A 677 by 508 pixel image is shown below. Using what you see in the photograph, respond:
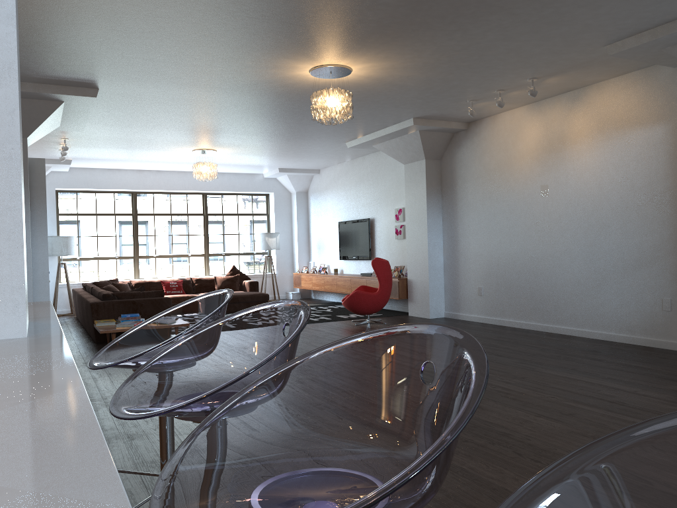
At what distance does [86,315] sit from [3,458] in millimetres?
8046

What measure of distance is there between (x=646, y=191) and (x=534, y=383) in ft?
9.42

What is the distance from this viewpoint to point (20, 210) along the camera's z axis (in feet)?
7.04

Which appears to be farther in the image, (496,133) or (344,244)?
(344,244)

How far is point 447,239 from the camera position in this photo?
938 centimetres

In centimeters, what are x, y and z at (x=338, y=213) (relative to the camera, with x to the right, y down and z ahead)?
(1, -88, 1268)

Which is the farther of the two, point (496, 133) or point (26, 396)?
point (496, 133)

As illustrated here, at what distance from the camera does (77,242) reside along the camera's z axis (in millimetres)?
12342

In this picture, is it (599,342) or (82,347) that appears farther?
(82,347)

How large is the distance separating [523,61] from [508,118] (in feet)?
7.35

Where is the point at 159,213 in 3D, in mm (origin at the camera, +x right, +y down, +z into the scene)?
(-4012, -912, 13153)

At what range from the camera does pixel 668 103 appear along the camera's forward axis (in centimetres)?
606

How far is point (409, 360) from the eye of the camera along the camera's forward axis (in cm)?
101

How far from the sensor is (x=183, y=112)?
7.60m

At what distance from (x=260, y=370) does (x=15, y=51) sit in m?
1.67

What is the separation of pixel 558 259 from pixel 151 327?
6254 millimetres

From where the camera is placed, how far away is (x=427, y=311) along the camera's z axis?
9409 millimetres

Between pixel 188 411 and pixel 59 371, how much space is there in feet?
1.52

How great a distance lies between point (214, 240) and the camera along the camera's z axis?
13694mm

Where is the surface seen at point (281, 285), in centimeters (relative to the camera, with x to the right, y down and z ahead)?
(-136, 75, 1409)

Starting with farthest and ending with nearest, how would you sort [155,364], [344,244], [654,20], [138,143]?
[344,244] → [138,143] → [654,20] → [155,364]

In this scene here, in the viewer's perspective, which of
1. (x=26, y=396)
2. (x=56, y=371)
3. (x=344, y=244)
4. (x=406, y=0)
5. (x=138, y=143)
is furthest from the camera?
(x=344, y=244)

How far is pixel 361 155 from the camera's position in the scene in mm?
11532
